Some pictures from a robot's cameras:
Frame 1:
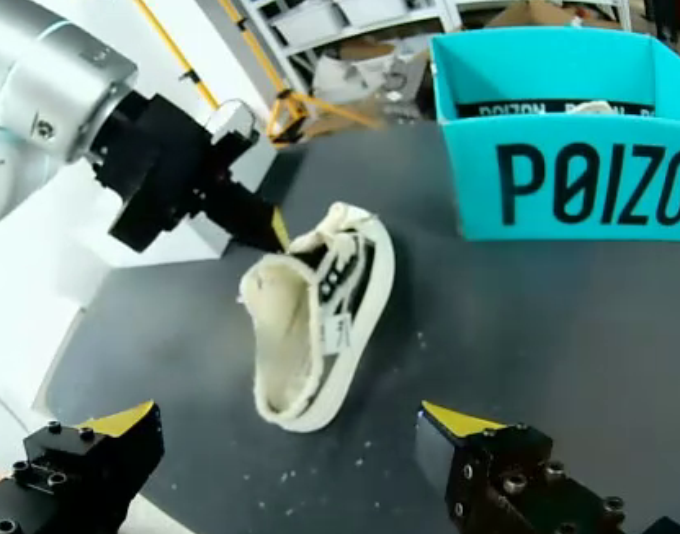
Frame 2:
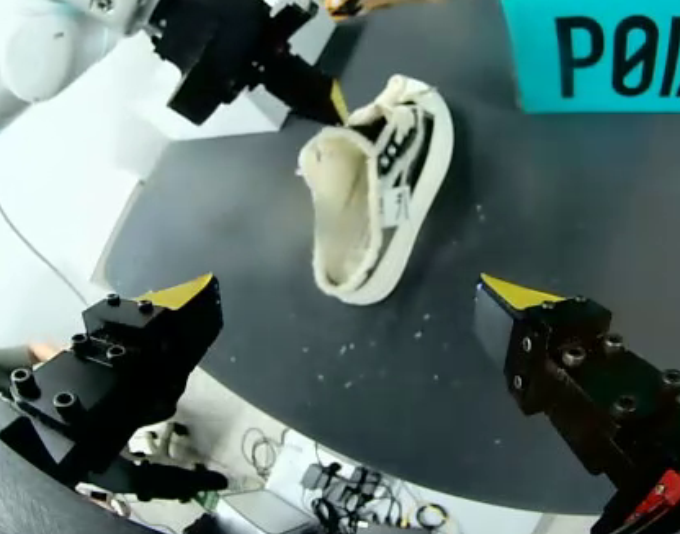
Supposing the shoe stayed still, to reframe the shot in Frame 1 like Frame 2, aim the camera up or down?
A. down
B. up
A
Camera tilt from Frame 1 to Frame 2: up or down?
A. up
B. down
B
